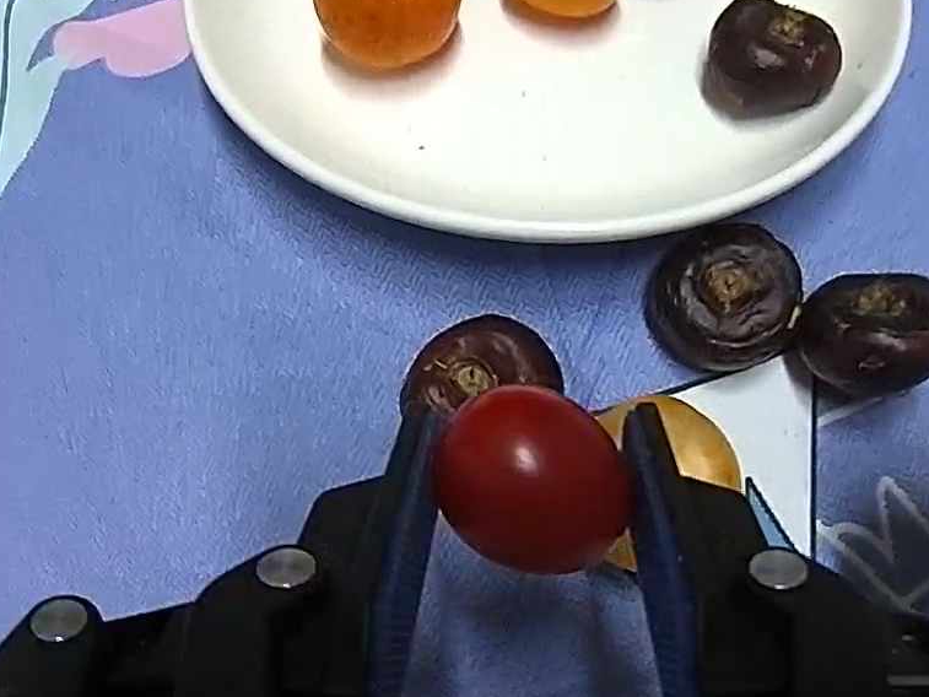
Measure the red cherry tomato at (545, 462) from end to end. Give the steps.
Real size ≈ 2.6 cm
Edge pixels: (478, 551), (585, 411)
Size in the image = √((585 - 478)² + (551 - 411)²) = 176 px
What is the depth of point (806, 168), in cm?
19.1
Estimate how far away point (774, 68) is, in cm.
21.4
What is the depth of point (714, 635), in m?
0.071
